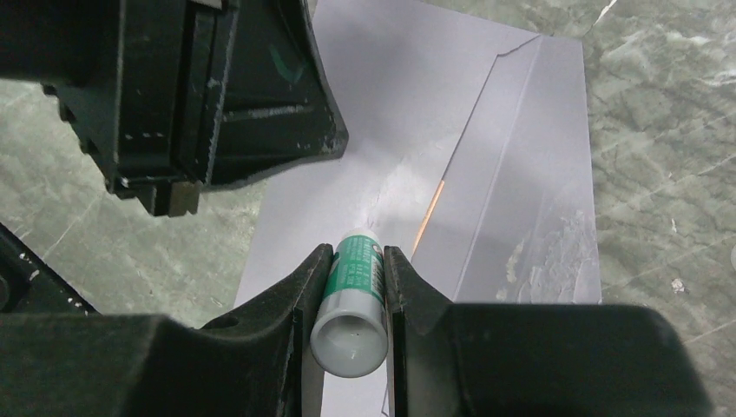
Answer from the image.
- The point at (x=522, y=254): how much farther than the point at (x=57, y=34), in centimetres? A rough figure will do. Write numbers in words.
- Twelve centimetres.
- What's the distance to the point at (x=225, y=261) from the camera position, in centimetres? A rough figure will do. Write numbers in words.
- Twenty-one centimetres.
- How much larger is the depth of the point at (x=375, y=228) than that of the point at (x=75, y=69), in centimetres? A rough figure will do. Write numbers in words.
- Eleven centimetres.
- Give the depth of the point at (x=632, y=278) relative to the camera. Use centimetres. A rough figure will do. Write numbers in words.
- Eighteen centimetres.
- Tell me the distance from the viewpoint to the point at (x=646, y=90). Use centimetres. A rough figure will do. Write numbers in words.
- Eighteen centimetres.
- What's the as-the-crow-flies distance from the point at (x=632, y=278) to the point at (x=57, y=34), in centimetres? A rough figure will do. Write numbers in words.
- Twenty-three centimetres.
